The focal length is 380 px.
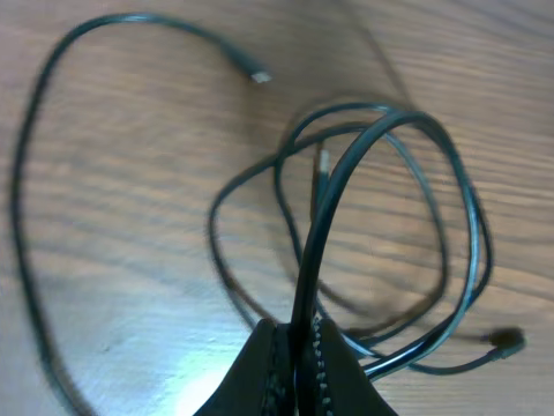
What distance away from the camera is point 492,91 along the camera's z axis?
248 millimetres

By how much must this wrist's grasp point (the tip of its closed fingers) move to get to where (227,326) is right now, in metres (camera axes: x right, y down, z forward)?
(-0.033, 0.037, 0.130)

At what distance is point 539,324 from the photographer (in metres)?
0.251

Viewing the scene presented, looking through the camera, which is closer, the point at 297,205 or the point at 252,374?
the point at 252,374

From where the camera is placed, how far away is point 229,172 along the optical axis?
0.226 metres

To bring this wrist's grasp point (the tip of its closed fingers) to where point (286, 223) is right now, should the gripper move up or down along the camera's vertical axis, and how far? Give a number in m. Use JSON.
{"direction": "up", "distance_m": 0.024}

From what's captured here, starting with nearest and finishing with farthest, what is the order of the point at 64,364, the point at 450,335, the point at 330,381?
the point at 330,381 → the point at 64,364 → the point at 450,335

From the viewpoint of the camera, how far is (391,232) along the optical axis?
23.8 cm

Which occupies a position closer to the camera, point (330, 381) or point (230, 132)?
point (330, 381)

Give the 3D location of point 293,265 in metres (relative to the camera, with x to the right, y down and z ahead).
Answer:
(0.011, 0.035, 0.230)

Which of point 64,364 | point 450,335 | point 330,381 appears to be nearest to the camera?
point 330,381

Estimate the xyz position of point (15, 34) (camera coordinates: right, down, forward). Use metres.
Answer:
(-0.144, -0.096, 0.213)

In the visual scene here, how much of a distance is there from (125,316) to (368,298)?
146 mm

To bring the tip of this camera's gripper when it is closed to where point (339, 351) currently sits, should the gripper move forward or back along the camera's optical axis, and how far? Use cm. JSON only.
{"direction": "back", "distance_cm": 2.1}

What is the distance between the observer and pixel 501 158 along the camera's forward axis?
24.9cm

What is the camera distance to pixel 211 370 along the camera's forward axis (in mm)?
224

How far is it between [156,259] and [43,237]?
0.062m

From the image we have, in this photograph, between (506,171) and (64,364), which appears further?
(506,171)

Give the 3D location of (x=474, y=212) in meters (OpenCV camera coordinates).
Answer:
(0.134, 0.003, 0.245)

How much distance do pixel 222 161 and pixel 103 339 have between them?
12.2 centimetres

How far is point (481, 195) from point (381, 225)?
7.5cm

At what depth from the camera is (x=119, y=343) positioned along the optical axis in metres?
0.218

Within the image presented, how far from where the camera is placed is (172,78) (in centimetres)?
22.3

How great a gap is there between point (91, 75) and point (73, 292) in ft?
0.403

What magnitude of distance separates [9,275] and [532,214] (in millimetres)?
329

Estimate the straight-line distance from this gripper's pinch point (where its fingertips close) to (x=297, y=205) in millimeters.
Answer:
141

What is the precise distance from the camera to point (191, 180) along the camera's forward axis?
8.79 inches
